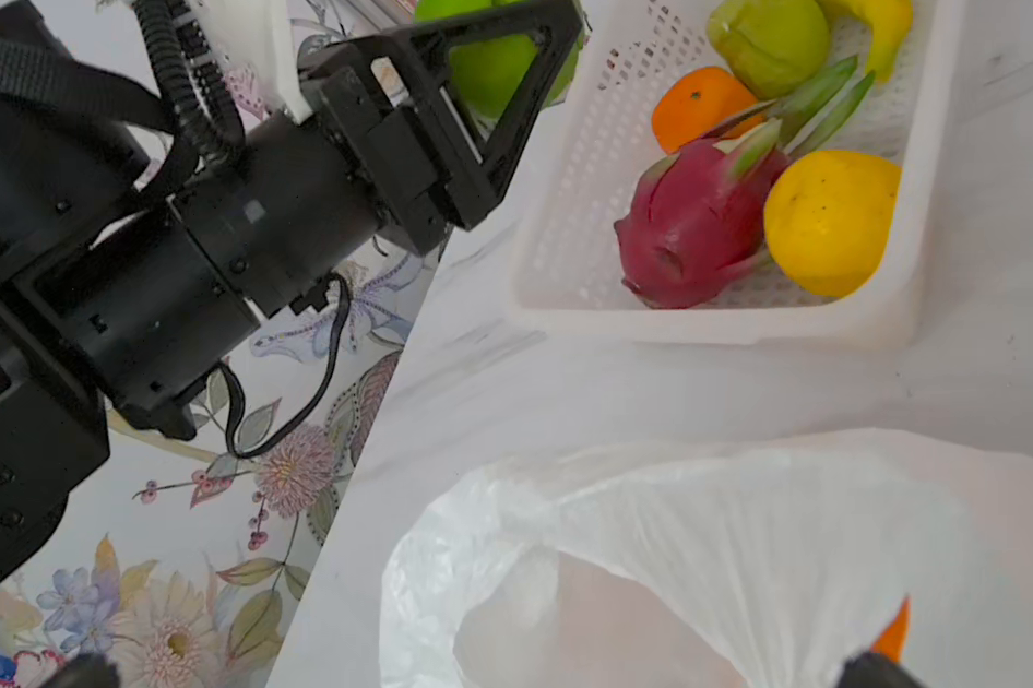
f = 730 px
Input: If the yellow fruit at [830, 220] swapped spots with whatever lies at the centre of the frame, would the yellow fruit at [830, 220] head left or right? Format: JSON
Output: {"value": "left"}
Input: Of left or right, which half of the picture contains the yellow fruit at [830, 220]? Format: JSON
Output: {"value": "right"}
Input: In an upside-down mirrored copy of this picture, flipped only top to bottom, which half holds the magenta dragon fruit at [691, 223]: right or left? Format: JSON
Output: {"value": "right"}
